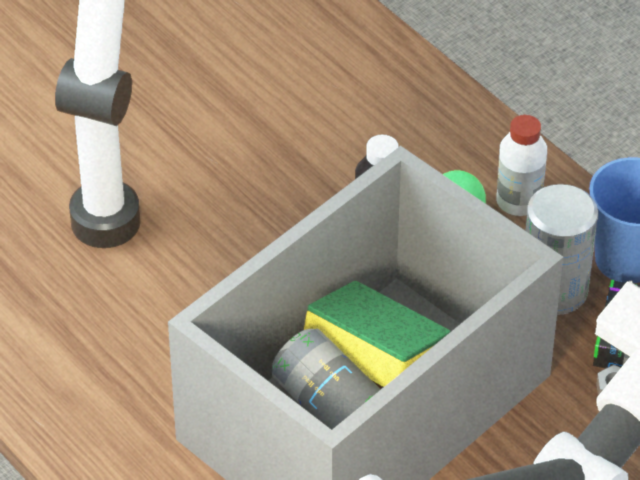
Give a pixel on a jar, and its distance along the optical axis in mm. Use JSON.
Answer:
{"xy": [321, 377], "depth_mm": 2239}

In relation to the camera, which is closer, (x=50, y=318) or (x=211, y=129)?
(x=50, y=318)

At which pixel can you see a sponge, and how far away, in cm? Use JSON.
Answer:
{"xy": [373, 330], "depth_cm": 228.0}

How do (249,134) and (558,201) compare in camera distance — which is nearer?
(558,201)

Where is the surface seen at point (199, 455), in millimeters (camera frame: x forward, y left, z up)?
(2315, 111, -199)

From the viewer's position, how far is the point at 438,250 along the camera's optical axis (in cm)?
237.8

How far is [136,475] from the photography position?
2.31 m

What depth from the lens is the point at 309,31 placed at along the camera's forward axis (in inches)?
106.33

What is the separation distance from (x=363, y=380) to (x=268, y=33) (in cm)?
58.0

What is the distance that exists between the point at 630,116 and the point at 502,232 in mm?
1535

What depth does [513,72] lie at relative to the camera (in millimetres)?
3839

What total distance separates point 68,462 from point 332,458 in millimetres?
309

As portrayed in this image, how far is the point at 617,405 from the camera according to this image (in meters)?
2.13

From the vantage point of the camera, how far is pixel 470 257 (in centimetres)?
234.4

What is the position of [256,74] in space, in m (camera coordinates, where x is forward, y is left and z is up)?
(2.657, 0.067, 0.175)

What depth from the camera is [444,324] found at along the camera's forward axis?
2.42m

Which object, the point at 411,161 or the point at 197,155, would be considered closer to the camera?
the point at 411,161

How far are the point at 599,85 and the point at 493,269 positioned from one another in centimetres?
154.0

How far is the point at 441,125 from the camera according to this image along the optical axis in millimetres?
2607
